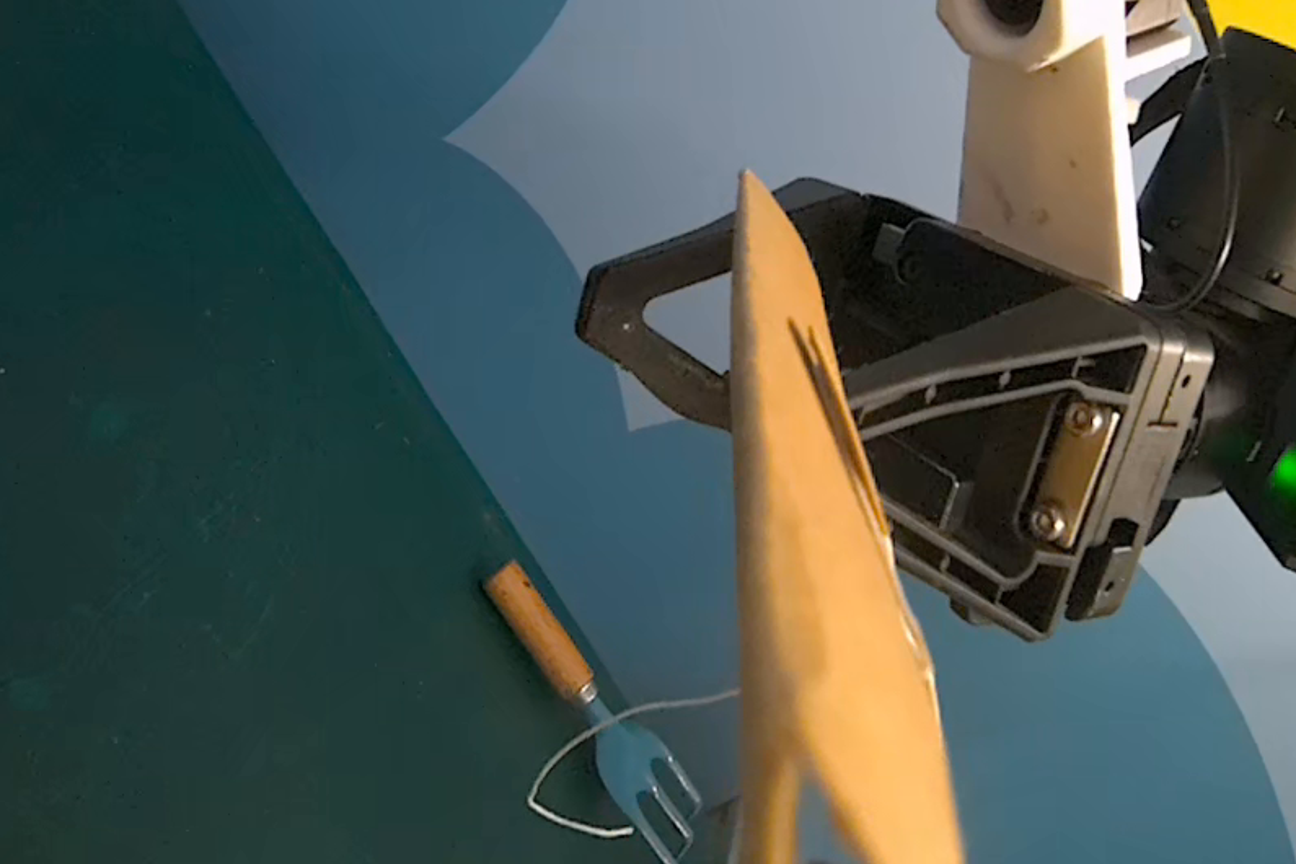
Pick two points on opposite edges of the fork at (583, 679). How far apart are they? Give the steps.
Real span ≈ 20.0 cm
Edges: (512, 563), (686, 848)
Span in pixels = √((686 − 512)² + (848 − 563)²) = 334 px
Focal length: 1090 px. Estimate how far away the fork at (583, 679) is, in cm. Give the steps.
Depth = focal length × real span / span in pixels = 1090 × 20.0 / 334 = 65.3 cm
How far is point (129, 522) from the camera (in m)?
0.42
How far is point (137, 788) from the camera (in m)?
0.37
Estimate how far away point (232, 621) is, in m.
0.44
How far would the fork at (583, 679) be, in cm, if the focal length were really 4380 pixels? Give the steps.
Depth = focal length × real span / span in pixels = 4380 × 20.0 / 334 = 262.3 cm
